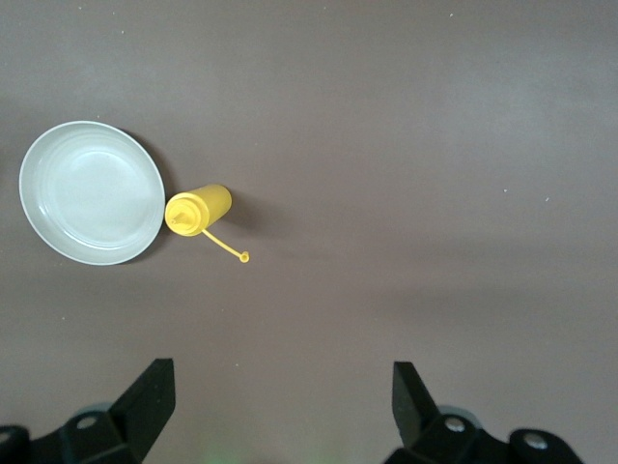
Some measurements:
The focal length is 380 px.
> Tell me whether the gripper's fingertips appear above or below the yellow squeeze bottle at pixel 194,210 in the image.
below
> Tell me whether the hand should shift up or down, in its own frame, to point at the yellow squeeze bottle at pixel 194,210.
up
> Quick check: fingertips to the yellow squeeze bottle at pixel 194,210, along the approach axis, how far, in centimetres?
23.5
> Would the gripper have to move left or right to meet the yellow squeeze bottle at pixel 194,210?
left
